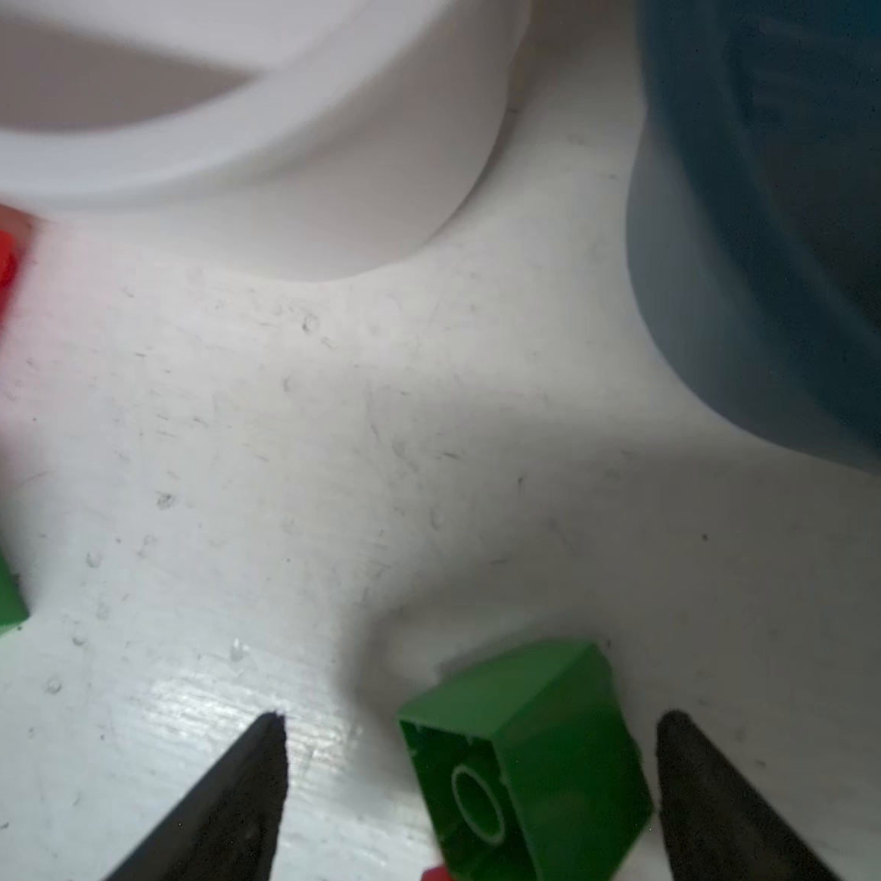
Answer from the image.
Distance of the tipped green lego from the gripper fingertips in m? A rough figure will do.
0.02 m

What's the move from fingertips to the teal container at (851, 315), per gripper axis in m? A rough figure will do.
right by 0.03 m, up by 0.08 m, back by 0.02 m

